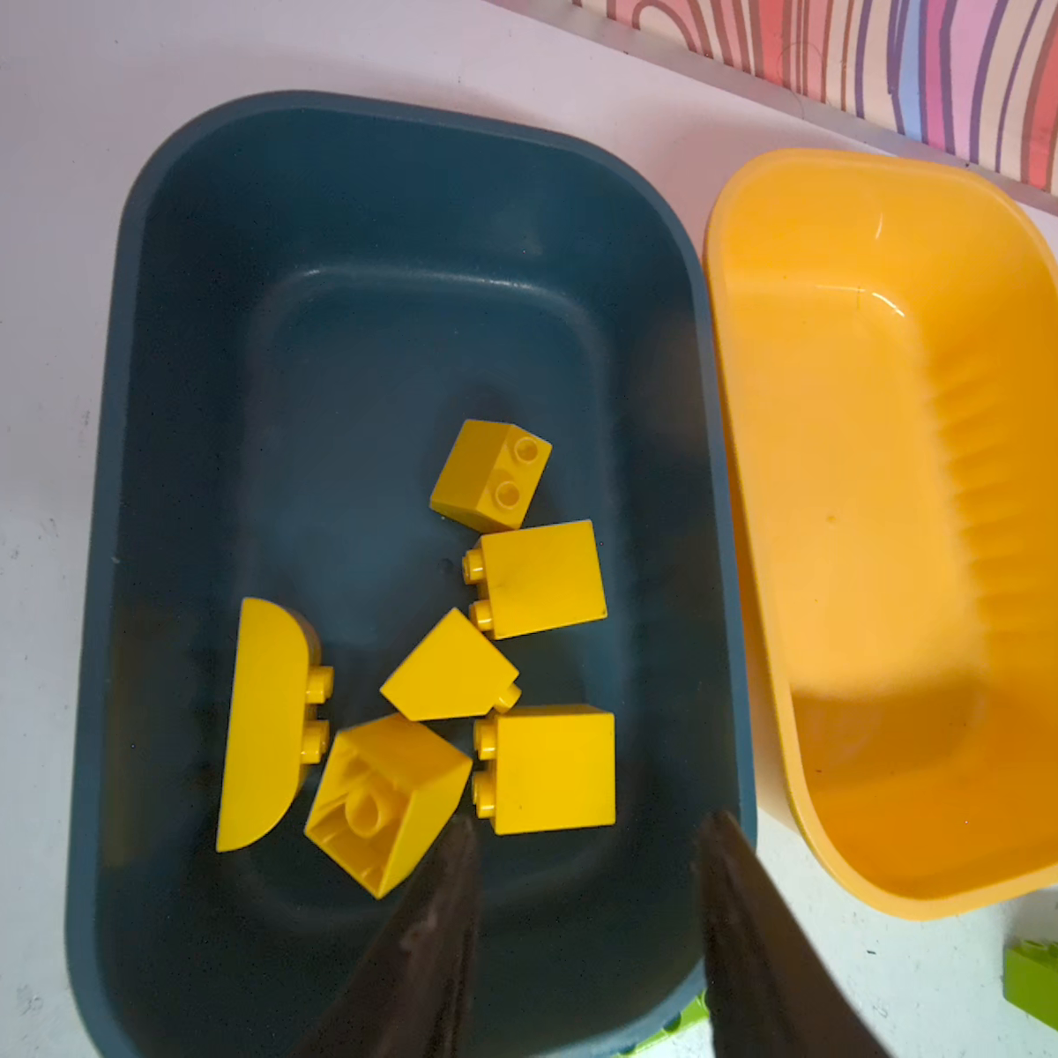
If someone viewed this photo upside down, would the yellow brick at pixel (495,465) look higher than the yellow lego at pixel (395,777) to them?
no
If the gripper ignored the item closer to the image's bottom edge, which of the yellow lego at pixel (395,777) or the yellow brick at pixel (495,465) would it pick?
the yellow brick
